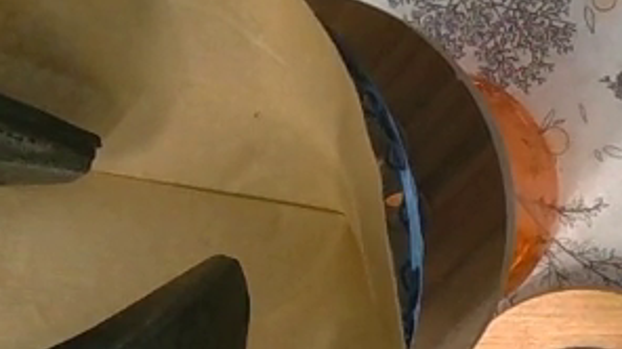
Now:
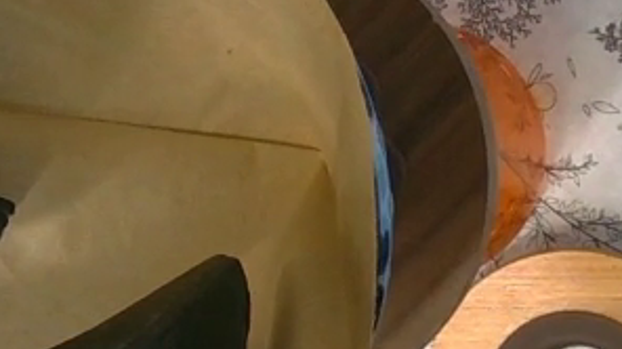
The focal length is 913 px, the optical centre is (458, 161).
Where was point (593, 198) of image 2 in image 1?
[604, 239]
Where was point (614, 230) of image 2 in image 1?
out of view
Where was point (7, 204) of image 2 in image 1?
moved
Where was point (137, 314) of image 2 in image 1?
on the gripper
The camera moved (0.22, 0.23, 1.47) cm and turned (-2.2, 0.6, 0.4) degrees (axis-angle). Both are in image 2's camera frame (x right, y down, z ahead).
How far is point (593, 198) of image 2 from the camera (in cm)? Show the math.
Same point in image 1: (604, 239)
Lens distortion: small
Without the rotation = (604, 239) rotated by (2.2, -0.6, -0.4) degrees = (594, 203)
Disparity in y = 203 - 198 = 5 px, too small to triangulate
Depth ~ 31.1 cm
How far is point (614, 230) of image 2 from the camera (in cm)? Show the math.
Same point in image 1: out of view, so can't triangulate
Depth ~ 31.0 cm
